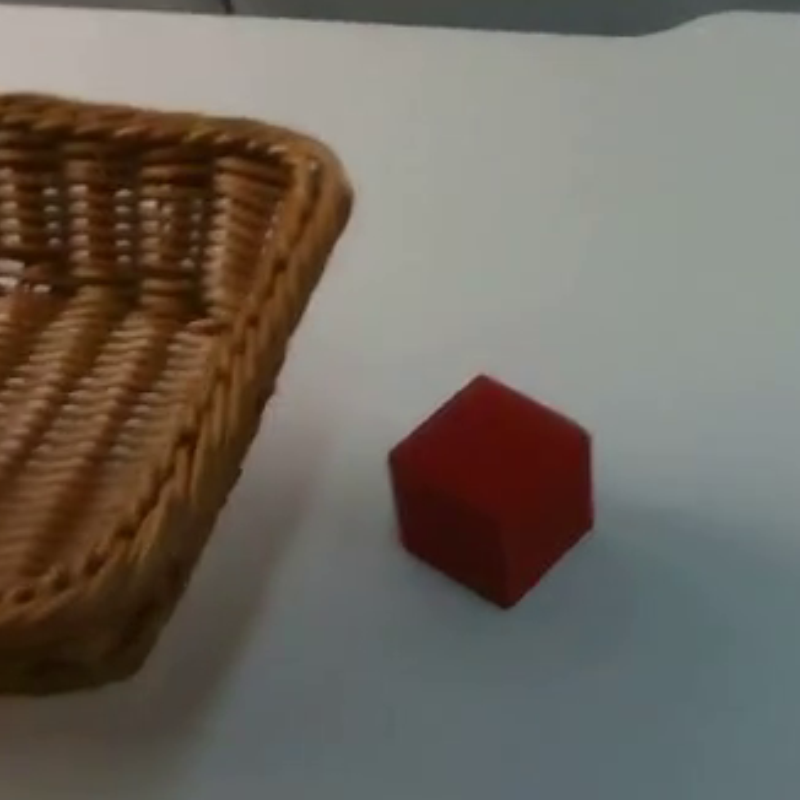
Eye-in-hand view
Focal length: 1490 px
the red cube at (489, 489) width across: 72 mm
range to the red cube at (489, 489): 487 mm
